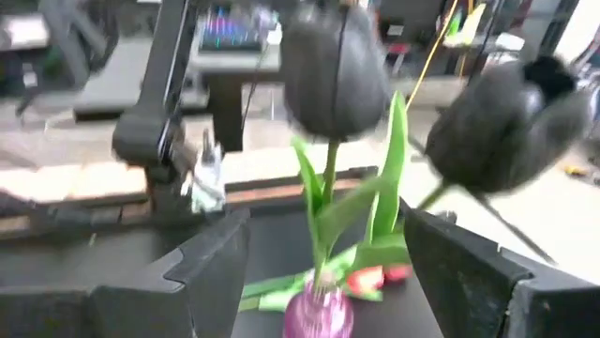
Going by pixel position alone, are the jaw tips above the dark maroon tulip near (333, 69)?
No.
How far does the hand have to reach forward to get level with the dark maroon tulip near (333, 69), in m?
0.052 metres.
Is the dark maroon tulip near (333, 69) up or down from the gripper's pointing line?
Up.
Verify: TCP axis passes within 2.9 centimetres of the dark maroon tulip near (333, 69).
No.
